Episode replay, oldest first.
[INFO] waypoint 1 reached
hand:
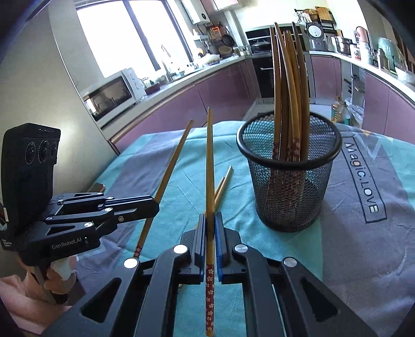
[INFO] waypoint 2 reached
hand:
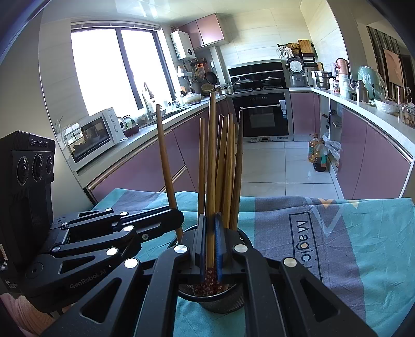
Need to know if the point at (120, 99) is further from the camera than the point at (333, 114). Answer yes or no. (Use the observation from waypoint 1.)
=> no
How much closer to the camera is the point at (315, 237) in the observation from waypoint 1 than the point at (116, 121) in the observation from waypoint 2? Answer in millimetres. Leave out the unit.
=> 721
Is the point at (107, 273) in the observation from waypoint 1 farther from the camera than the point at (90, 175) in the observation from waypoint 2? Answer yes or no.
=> no
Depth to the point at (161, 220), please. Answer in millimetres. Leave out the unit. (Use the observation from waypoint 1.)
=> 215
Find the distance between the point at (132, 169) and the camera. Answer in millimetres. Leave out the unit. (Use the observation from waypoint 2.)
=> 772
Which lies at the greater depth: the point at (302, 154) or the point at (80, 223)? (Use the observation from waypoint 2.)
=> point at (302, 154)
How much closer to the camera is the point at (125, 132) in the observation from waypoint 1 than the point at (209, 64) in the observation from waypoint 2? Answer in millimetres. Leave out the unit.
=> 1606
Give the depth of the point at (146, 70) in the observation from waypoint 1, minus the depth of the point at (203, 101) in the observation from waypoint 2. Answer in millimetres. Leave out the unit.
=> -449
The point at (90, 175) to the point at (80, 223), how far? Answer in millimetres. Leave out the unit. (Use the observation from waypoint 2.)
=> 619
